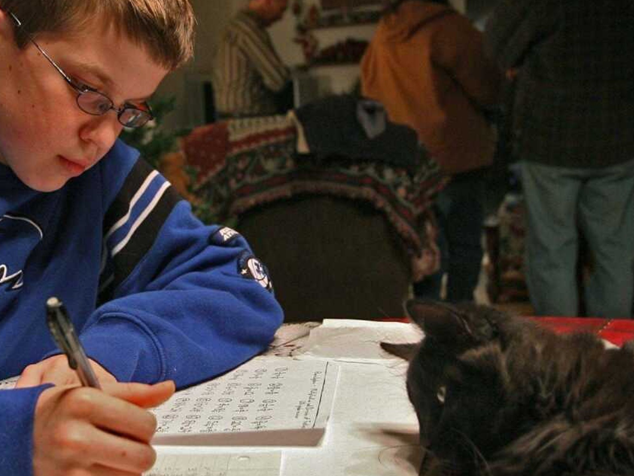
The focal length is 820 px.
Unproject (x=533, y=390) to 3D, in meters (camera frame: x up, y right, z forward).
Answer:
(-0.12, 0.17, 0.66)

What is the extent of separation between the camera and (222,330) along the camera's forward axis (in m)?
1.00

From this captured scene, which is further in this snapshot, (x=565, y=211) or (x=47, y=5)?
(x=565, y=211)

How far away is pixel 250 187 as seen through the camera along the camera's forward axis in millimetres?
2434

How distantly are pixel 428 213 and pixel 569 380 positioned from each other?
6.41 ft

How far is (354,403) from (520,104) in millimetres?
2401

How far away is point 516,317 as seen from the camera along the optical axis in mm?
763

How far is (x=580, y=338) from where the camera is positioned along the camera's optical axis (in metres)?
0.72

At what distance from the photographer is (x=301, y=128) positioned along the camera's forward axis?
2349 millimetres

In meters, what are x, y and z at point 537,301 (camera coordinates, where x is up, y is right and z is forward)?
(-0.24, 0.83, 3.19)

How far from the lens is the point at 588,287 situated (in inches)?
128

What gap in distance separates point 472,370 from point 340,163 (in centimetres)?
175

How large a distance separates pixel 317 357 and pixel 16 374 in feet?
1.26

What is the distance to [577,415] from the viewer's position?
628mm

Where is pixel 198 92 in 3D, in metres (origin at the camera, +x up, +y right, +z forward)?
(1.51, -1.24, 8.43)

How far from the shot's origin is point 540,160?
3.04 m

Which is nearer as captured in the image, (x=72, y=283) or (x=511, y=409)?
(x=511, y=409)

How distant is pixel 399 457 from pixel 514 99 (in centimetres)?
261

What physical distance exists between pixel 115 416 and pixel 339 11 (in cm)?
777

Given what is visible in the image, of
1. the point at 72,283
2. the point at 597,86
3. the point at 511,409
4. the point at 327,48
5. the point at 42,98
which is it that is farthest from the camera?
the point at 327,48

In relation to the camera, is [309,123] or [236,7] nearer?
[309,123]

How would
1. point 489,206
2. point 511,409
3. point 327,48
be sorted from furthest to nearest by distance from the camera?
point 327,48 → point 489,206 → point 511,409

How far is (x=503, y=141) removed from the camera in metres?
3.76
